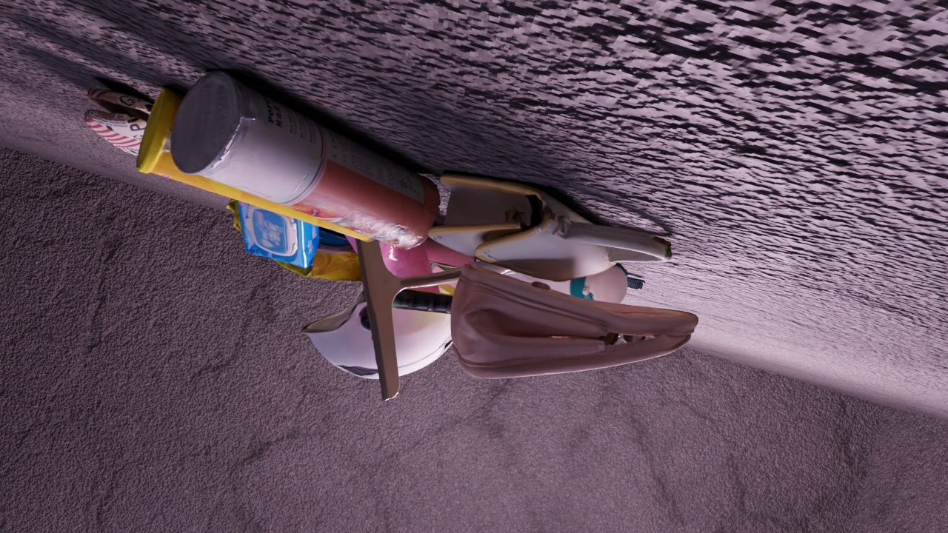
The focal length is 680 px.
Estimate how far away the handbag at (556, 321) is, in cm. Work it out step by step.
Edges: (453, 296), (682, 346)
Physical size across the view ≈ 22.5 cm
Size in pixels = √((682 - 453)² + (346 - 296)²) = 234 px
Distance from the camera = focal length × physical size / size in pixels = 680 × 22.5 / 234 = 65.4 cm
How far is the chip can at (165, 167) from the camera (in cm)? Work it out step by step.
Edges: (136, 165), (370, 237)
Physical size across the view ≈ 21.8 cm
Size in pixels = √((370 - 136)² + (237 - 165)²) = 245 px
Distance from the camera = focal length × physical size / size in pixels = 680 × 21.8 / 245 = 60.5 cm
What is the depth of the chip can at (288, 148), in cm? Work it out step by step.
Edges: (177, 109), (424, 238)
Physical size across the view ≈ 21.5 cm
Size in pixels = √((424 - 177)² + (238 - 109)²) = 279 px
Distance from the camera = focal length × physical size / size in pixels = 680 × 21.5 / 279 = 52.4 cm
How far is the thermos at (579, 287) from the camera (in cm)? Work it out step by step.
Edges: (478, 265), (624, 269)
Physical size across the view ≈ 18.5 cm
Size in pixels = √((624 - 478)² + (269 - 265)²) = 146 px
Distance from the camera = focal length × physical size / size in pixels = 680 × 18.5 / 146 = 86.2 cm
